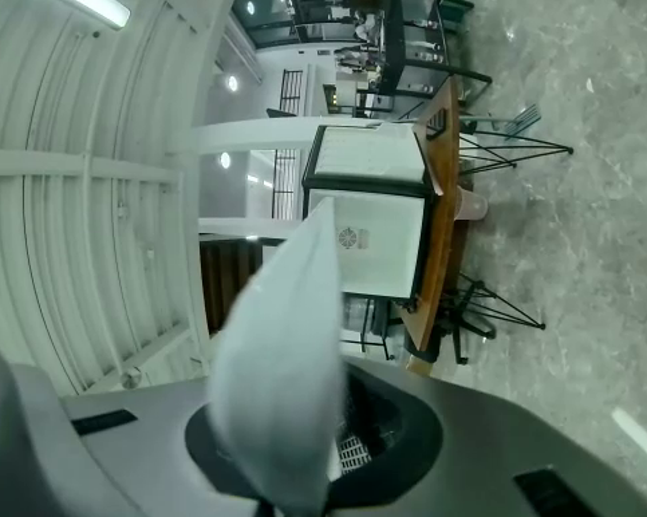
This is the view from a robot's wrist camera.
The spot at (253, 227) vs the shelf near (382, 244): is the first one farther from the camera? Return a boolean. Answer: True
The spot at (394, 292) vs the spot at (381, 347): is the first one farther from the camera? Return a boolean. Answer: False
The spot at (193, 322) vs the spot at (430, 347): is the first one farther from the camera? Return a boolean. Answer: True
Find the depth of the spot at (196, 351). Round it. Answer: About 2.1 m from the camera.
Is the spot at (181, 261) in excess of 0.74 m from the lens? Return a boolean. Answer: True
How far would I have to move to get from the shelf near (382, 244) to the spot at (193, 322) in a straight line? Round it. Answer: Around 2.1 m, point to point.
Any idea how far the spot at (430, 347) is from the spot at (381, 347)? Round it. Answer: approx 1.7 m
